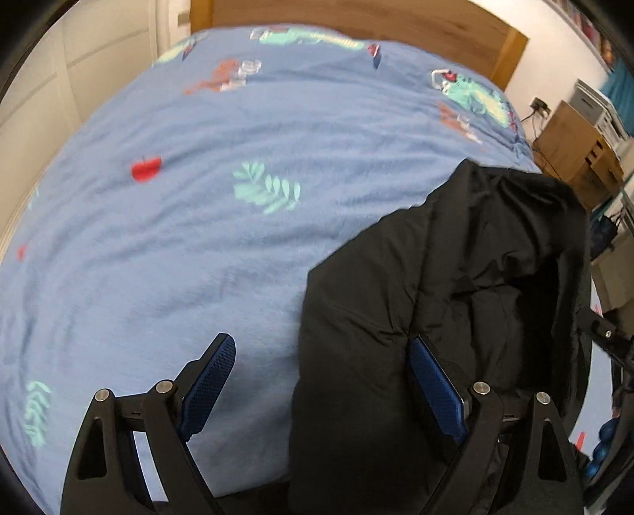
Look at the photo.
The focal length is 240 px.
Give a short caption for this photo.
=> A robot gripper hovers over a bed with a dark garment lying on patterned bedding.
Depth to pixel 516,240, please.
=> 0.173m
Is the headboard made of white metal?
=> No, it looks like brown wood.
Can you tell me whether pixel 195,273 or pixel 293,131 is closer to the camera?
=> pixel 195,273
Could you check which is nearer to the camera, pixel 311,386 or pixel 205,253?
=> pixel 311,386
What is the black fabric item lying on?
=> The blue printed bedsheet.
What distance separates the blue printed bedsheet at 197,246 from pixel 388,250?
=> 0.162m
